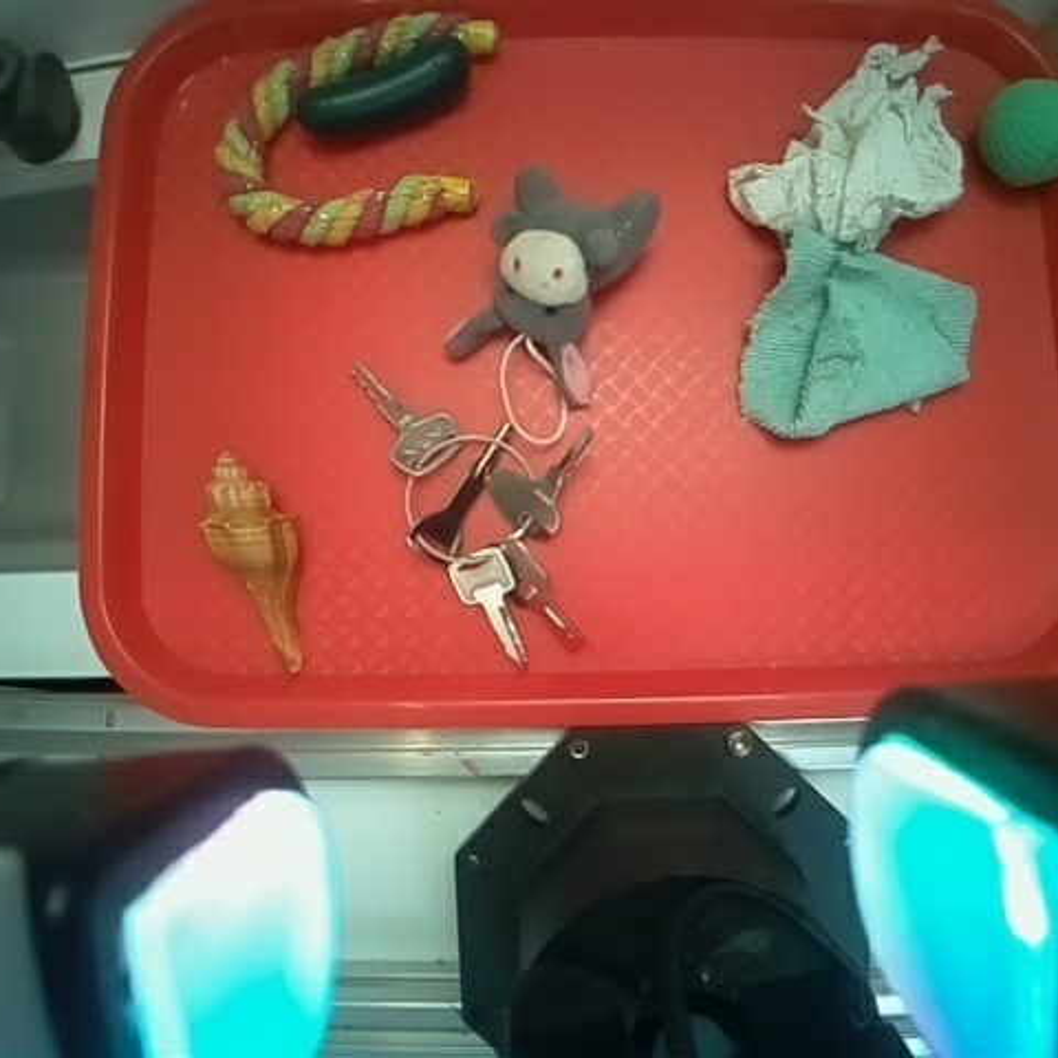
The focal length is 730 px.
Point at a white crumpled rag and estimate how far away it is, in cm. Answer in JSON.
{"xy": [858, 157], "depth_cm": 27.8}
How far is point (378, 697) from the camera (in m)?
0.275
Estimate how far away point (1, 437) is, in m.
0.302
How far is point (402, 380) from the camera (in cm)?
29.6
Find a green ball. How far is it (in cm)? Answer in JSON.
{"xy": [1032, 128], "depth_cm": 27.3}
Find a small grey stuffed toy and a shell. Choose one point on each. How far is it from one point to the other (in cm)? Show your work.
Small grey stuffed toy: at (547, 270), depth ≈ 26.1 cm
Shell: at (256, 552), depth ≈ 27.7 cm
Difference in the image plane ≈ 15.2 cm
Depth difference = 27.7 - 26.1 = 1.6 cm
Distance = √(difference in the image plane² + depth difference²) = √(15.2² + 1.6²) = 15.3 cm
